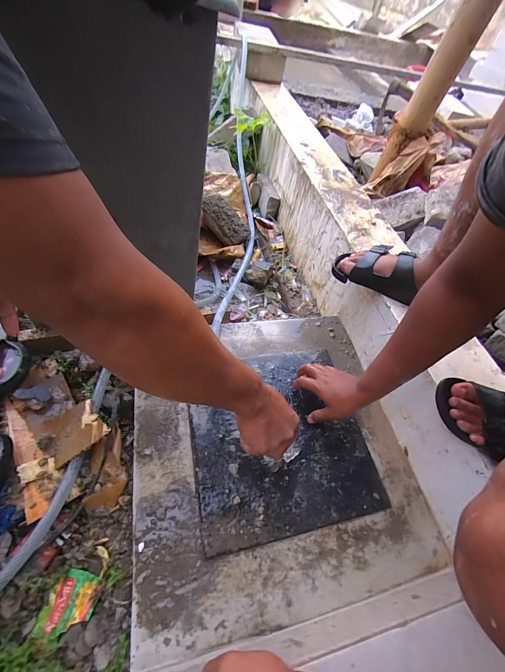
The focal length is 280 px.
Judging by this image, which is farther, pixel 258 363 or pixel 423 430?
pixel 258 363

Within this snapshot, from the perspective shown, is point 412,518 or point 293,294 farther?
point 293,294

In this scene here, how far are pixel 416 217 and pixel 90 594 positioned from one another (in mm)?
1145

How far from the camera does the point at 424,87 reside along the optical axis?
2.876ft

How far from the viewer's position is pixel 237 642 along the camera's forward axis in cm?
38.7

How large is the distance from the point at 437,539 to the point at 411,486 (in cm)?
8.6

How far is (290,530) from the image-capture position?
0.468 m

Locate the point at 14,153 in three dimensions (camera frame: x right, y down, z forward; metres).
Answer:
(-0.115, -0.088, 0.136)

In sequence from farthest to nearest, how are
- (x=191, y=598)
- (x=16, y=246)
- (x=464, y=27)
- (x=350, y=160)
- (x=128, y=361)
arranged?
1. (x=350, y=160)
2. (x=464, y=27)
3. (x=191, y=598)
4. (x=128, y=361)
5. (x=16, y=246)

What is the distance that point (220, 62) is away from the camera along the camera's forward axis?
2.103 m

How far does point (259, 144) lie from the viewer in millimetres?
1317

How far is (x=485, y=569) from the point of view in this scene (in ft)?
0.512

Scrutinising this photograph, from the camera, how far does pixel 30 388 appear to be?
0.544 meters

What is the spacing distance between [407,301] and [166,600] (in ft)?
2.167

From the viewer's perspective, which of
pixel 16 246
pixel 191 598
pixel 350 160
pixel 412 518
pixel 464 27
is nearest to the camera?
pixel 16 246

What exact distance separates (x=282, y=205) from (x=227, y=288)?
462 millimetres

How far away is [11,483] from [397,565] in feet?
2.148

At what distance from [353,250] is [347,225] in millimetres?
101

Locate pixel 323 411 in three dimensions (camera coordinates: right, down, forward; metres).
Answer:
(0.132, 0.140, 0.525)

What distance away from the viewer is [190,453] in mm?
514

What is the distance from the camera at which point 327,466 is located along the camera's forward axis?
53.6 centimetres

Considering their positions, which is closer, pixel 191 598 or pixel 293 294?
pixel 191 598

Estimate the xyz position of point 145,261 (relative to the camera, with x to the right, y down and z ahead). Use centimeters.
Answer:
(-8.3, -5.7, 21.9)
